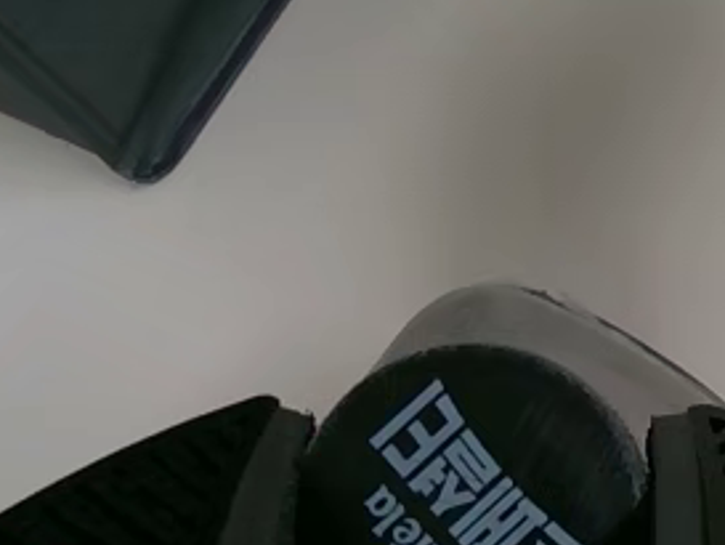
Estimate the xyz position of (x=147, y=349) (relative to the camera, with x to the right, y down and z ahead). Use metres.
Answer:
(-0.065, 0.024, 0.337)

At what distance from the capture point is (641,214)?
0.30 metres

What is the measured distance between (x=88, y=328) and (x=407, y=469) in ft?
0.82

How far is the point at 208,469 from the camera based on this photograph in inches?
4.42

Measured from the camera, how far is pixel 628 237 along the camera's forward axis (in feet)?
0.99

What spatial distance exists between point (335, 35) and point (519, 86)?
66 mm

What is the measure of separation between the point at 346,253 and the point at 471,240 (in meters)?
0.04

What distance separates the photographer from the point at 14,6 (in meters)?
0.30

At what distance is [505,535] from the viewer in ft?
0.35

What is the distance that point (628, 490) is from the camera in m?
0.11

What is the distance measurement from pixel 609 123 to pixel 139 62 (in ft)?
0.48

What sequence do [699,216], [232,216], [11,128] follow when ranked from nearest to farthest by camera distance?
[699,216] → [232,216] → [11,128]

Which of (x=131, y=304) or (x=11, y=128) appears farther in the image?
(x=11, y=128)

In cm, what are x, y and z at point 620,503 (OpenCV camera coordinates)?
(2.8, 2.5, 10.9)

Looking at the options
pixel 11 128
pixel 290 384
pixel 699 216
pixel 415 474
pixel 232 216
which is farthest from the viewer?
pixel 11 128

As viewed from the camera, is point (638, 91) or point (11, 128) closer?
point (638, 91)

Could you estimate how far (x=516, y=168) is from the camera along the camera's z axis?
319 millimetres

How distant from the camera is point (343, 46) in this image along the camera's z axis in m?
0.35

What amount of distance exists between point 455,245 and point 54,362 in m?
0.13

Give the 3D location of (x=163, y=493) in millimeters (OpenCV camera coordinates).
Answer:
(-20, 22, 108)

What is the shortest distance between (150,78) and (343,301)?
0.09 meters

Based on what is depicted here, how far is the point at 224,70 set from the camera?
35.7 centimetres
